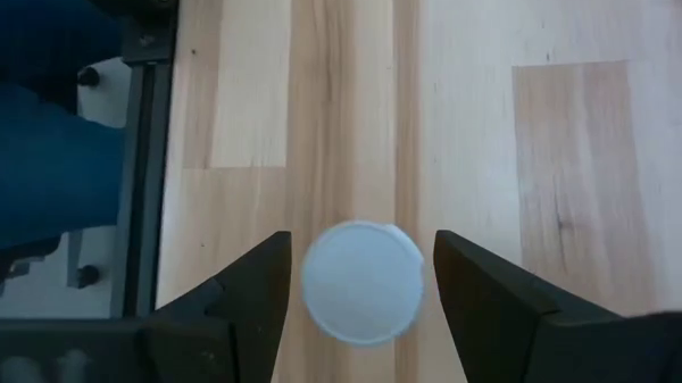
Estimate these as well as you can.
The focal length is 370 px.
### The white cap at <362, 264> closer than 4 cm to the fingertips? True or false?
true

